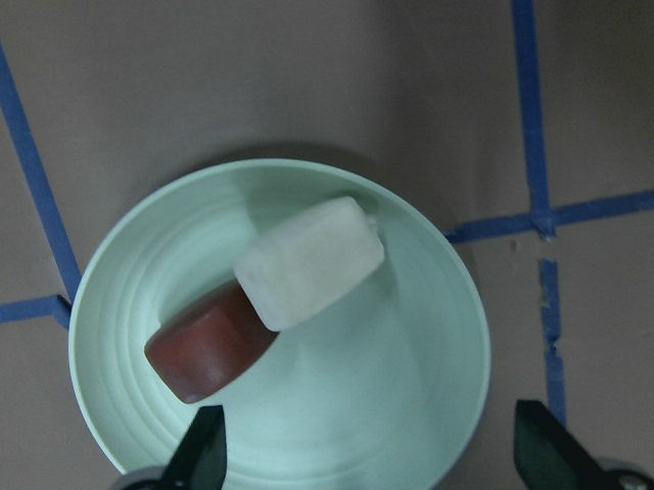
measured depth of pixel [159, 262] ... 232mm.
nearer the camera, pixel [296, 44] or pixel [270, 460] ... Pixel [296, 44].
depth of pixel [617, 78] ... 221mm.
